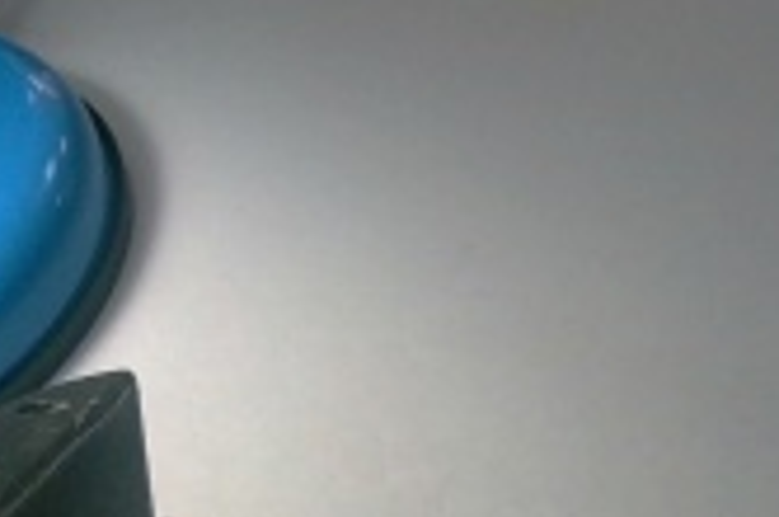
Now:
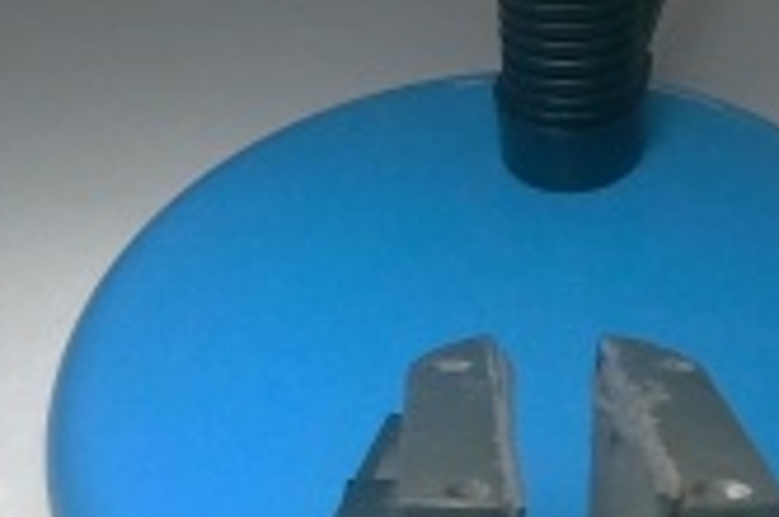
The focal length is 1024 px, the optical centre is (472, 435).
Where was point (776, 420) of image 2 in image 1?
out of view
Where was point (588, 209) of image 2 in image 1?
out of view
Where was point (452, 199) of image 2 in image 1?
out of view
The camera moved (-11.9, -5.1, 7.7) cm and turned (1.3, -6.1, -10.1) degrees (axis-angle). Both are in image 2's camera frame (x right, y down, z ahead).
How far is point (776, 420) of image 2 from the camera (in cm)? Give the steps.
In image 1: out of view, so can't triangulate
Depth by eye: about 13.5 cm
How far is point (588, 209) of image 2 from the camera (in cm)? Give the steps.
In image 1: out of view, so can't triangulate
Depth by eye: about 16.2 cm
